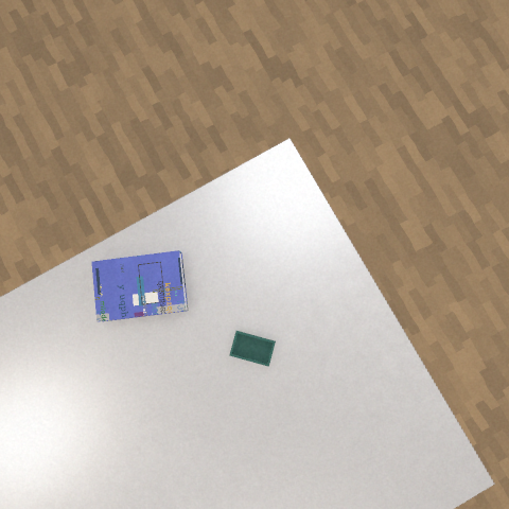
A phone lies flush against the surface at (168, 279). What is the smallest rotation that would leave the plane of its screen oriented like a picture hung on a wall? 90 degrees.
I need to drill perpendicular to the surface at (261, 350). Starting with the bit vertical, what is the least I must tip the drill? 0 degrees.
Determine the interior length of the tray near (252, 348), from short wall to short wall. 7 cm.
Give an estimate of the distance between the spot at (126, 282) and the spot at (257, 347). 29 cm.
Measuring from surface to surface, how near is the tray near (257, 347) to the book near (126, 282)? 11 cm.
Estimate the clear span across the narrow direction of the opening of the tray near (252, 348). 4 cm.
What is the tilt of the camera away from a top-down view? 7 degrees.
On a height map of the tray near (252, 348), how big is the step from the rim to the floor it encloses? 1 cm.
